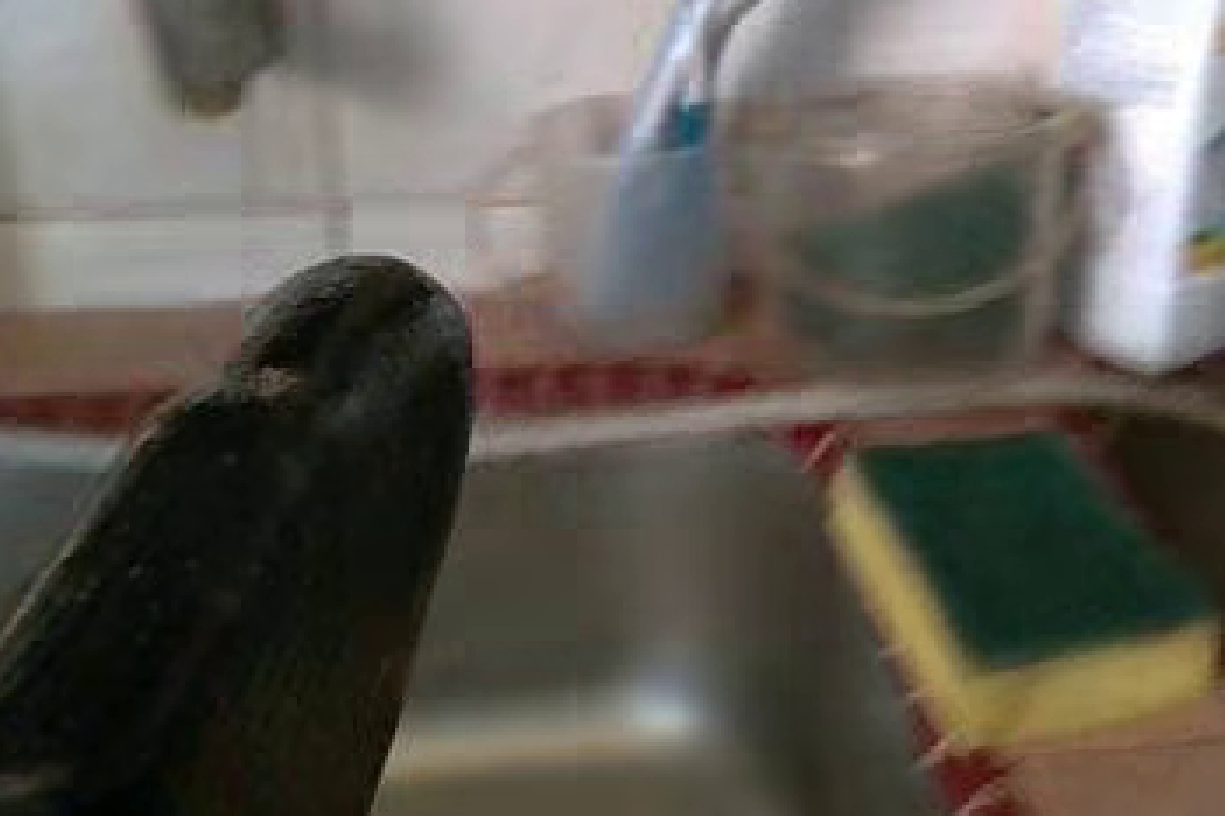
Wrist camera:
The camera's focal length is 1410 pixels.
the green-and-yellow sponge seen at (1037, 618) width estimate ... 2.9 in.
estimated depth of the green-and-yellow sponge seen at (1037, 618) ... 13.7 in.
